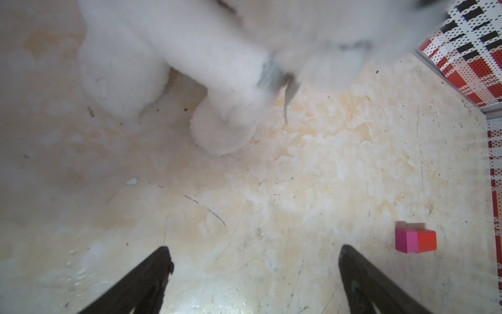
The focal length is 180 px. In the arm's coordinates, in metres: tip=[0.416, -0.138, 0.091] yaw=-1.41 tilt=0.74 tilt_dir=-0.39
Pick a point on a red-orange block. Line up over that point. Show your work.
Red-orange block: at (427, 241)
Going straight down, the gripper lands at: (217, 224)
Offset right in the image ≈ 0.342 m
Offset up in the image ≈ -0.051 m
Image right, in the arm's axes = (cos(yaw), sin(yaw)) = (cos(-1.41), sin(-1.41)) = (0.160, -0.987)
Image up, in the arm's axes = (-sin(yaw), cos(yaw)) = (0.987, 0.160)
Move = offset right × image right + offset up × image up = 0.342 × (0.160, -0.987) + (-0.051) × (0.987, 0.160) = (0.004, -0.346) m
Target = tip + move = (0.416, -0.138) + (0.004, -0.346) = (0.420, -0.484) m
Distance to move = √(0.004² + (-0.346)²) = 0.346 m
Already lined up (within 0.02 m)? 0.346 ≥ 0.02, so no
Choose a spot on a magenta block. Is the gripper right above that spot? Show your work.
Magenta block: at (406, 236)
Going straight down, the gripper lands at: (217, 224)
Offset right in the image ≈ 0.283 m
Offset up in the image ≈ -0.038 m
Image right, in the arm's axes = (cos(yaw), sin(yaw)) = (cos(-1.41), sin(-1.41)) = (0.160, -0.987)
Image up, in the arm's axes = (-sin(yaw), cos(yaw)) = (0.987, 0.160)
Move = offset right × image right + offset up × image up = 0.283 × (0.160, -0.987) + (-0.038) × (0.987, 0.160) = (0.008, -0.285) m
Target = tip + move = (0.416, -0.138) + (0.008, -0.285) = (0.424, -0.423) m
Distance to move = √(0.008² + (-0.285)²) = 0.285 m
Lined up (within 0.02 m)? 0.285 ≥ 0.02, so no
